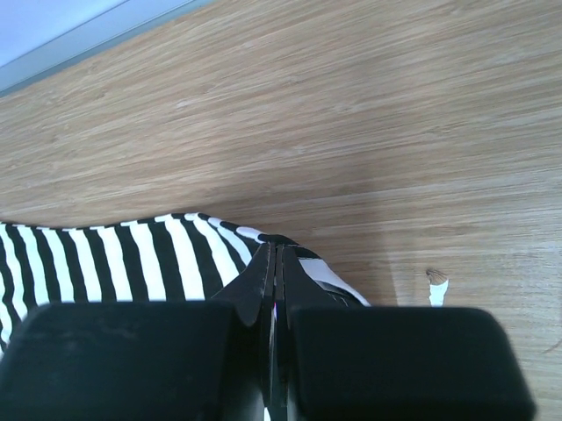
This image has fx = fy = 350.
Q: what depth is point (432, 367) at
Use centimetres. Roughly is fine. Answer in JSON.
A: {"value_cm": 3}
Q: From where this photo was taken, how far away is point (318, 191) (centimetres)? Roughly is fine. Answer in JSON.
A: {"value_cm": 20}
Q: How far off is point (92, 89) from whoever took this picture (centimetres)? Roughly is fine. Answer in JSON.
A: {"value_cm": 27}
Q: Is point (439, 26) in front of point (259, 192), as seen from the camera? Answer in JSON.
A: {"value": true}
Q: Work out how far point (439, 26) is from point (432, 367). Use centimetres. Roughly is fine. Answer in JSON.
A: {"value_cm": 18}
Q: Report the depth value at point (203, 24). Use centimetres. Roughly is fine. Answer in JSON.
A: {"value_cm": 22}
